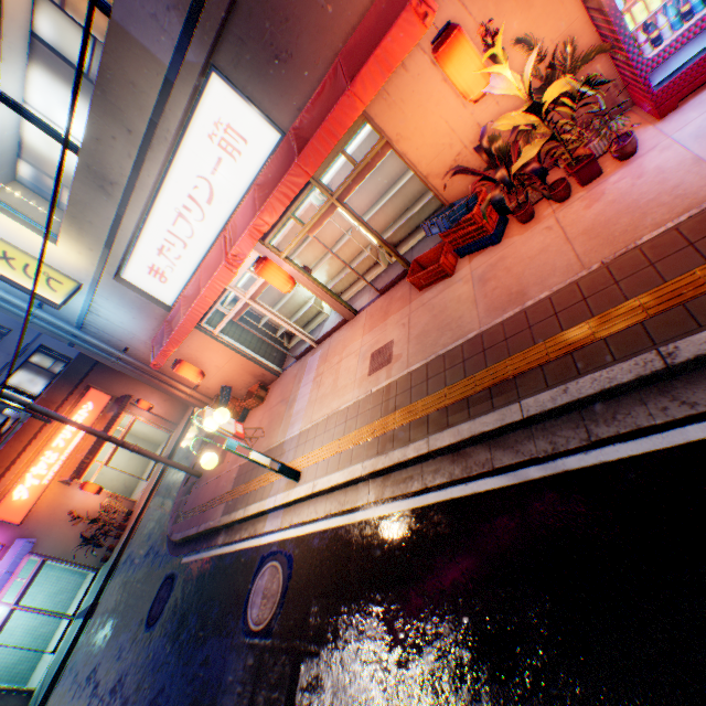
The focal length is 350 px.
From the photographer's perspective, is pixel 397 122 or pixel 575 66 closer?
pixel 575 66

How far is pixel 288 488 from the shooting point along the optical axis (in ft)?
24.0

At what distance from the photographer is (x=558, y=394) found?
3.85 metres

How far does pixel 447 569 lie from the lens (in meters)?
3.98

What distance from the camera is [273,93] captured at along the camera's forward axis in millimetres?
6184

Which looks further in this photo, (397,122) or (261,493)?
(261,493)

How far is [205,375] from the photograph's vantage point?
11352 mm

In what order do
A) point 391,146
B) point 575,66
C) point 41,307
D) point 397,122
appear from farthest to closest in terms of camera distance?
point 41,307
point 391,146
point 397,122
point 575,66

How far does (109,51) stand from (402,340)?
6.97 m

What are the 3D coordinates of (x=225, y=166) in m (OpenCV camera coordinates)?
(-2.58, -3.79, 7.16)

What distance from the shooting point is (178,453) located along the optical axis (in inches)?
742

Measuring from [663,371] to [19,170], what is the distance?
1320cm

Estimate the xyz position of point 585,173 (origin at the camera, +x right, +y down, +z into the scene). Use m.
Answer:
(3.40, -2.63, 5.18)

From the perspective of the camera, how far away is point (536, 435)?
4.00 meters

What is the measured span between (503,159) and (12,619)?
2643 cm

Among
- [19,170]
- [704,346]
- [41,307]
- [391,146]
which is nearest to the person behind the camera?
[704,346]

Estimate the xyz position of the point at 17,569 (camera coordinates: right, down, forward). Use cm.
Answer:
(-1462, 943, 1536)

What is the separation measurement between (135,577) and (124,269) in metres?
11.1

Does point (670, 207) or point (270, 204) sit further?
point (270, 204)

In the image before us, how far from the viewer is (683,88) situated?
4559 mm

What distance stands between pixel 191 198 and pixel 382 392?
5.94m

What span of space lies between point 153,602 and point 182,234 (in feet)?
33.8

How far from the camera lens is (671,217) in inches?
156
